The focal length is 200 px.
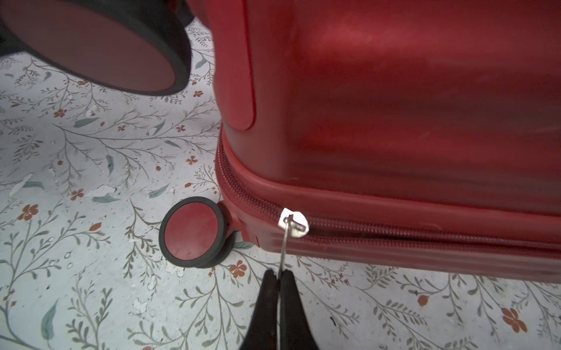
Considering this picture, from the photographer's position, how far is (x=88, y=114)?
316 mm

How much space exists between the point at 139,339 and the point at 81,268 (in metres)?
0.09

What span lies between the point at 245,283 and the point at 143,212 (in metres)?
0.14

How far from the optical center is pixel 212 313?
17.8cm

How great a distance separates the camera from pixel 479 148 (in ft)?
0.17

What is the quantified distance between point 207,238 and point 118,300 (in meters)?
0.10

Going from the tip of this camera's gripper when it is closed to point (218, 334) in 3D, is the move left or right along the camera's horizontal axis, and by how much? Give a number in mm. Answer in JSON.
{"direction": "left", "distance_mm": 52}

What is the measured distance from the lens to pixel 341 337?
17.0cm

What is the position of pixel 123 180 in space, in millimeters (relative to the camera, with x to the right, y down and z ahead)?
(-198, 9, 251)

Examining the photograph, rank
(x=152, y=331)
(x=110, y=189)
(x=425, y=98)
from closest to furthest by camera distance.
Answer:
1. (x=425, y=98)
2. (x=152, y=331)
3. (x=110, y=189)

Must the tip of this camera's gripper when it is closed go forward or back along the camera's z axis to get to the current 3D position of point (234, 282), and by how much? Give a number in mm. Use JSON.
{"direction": "forward", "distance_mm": 96}

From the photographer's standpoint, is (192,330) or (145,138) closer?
(192,330)

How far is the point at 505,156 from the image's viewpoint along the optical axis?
0.175ft

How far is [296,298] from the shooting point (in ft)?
0.25

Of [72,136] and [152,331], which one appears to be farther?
[72,136]

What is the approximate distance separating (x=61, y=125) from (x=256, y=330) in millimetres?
420

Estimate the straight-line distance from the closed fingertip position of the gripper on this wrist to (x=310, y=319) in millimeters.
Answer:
113

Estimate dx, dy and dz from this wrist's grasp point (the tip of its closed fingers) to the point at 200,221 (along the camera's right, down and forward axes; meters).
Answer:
(-0.074, -0.007, 0.090)

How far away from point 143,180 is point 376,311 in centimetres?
29.4

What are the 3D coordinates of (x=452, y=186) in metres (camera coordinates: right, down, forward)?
(0.059, 0.004, 0.066)

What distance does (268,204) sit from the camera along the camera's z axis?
0.10 meters

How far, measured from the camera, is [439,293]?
18.9 cm

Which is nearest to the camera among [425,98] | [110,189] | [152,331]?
[425,98]

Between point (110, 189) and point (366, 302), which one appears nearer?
point (366, 302)

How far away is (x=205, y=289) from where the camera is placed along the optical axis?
18.8 centimetres

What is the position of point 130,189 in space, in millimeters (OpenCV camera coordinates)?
(-183, 19, 244)

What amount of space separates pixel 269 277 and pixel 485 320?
0.23 m
